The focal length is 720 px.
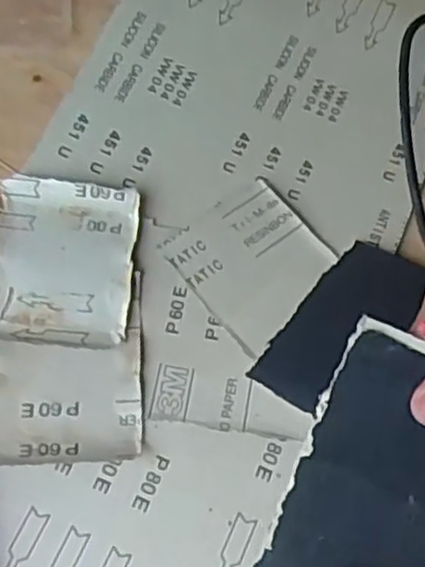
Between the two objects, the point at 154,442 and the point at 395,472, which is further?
the point at 154,442

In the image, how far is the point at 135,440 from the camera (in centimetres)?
49.6

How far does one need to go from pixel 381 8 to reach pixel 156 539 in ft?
1.69

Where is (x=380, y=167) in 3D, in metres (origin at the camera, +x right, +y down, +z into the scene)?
(0.146, -0.100, 0.628)

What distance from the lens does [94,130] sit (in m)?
0.61

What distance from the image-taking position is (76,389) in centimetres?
50.7

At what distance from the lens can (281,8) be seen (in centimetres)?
66.2

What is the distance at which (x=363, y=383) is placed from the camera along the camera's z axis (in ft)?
1.24

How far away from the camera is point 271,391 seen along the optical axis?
0.52 metres

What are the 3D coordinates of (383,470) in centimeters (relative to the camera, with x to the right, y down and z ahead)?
(8.7, 9.6, 36.4)

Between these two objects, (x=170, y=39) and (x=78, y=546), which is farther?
(x=170, y=39)

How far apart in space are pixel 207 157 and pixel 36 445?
0.28m

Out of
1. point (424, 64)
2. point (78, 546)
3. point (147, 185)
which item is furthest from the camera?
point (424, 64)

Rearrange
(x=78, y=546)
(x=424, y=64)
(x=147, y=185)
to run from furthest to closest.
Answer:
(x=424, y=64) > (x=147, y=185) > (x=78, y=546)

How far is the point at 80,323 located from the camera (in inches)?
21.02

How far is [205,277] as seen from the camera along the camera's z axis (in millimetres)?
560

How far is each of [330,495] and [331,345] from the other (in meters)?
0.18

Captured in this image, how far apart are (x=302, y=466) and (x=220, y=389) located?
0.524 feet

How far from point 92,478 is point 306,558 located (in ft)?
0.61

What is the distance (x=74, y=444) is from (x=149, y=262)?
0.15 m

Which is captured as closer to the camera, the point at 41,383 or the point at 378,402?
the point at 378,402

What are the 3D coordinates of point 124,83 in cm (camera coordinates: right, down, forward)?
(-7.6, -17.4, 62.7)

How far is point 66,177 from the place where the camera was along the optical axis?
593 mm
